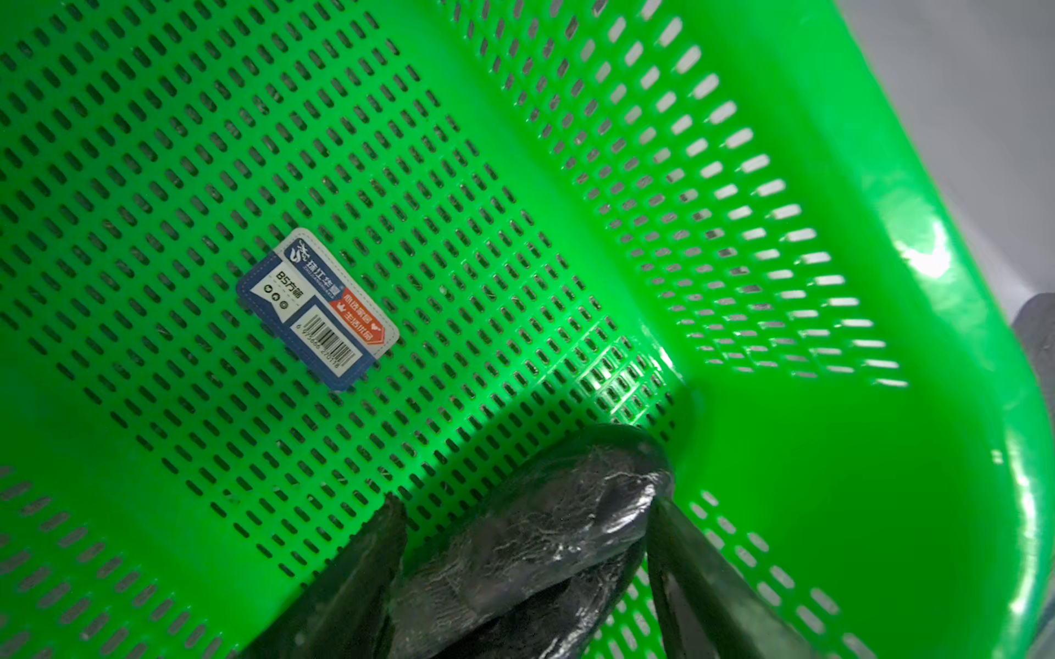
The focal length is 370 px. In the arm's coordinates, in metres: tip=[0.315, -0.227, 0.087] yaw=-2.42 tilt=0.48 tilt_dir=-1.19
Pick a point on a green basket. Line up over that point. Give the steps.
Green basket: pixel (624, 197)
Spot straight below the gripper: (500, 433)
Error right in the image ≈ 0.044 m
Error up in the image ≈ 0.091 m
Image right, in the arm's axes = (cos(yaw), sin(yaw)) = (cos(-2.42), sin(-2.42)) = (-0.751, -0.661)
Image up, in the arm's axes = (-sin(yaw), cos(yaw)) = (0.661, -0.751)
Move = error right * image right + error up * image up = 0.044 * (-0.751, -0.661) + 0.091 * (0.661, -0.751) = (0.027, -0.097) m
New position = tip + move = (0.315, -0.227) + (0.027, -0.097) = (0.342, -0.324) m
Length of the move = sqrt(0.027^2 + (-0.097)^2) = 0.101 m
Already lined up (within 0.02 m)? 0.101 >= 0.02, so no
